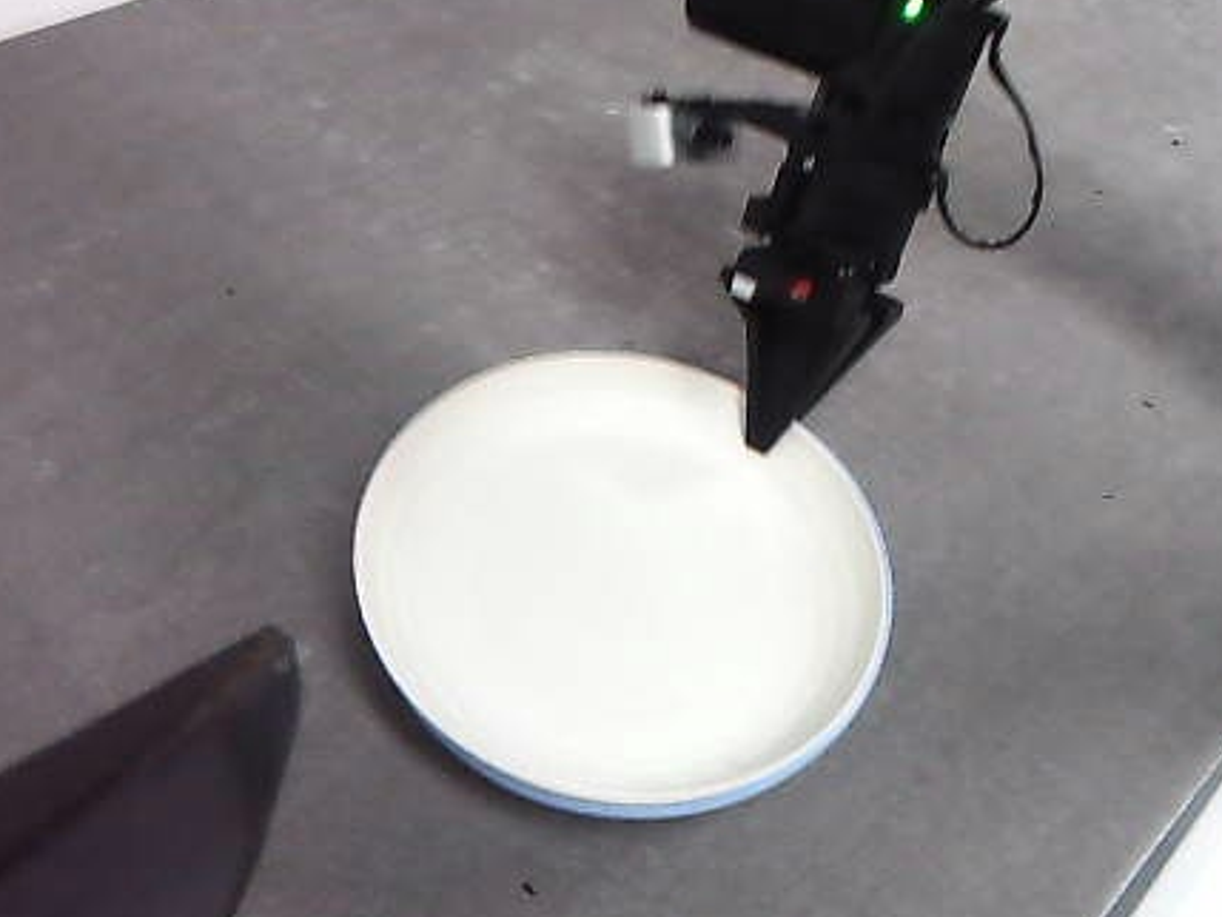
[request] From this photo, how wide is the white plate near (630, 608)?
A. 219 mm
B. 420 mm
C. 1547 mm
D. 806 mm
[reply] A.
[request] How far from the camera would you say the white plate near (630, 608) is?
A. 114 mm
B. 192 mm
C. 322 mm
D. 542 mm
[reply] D.
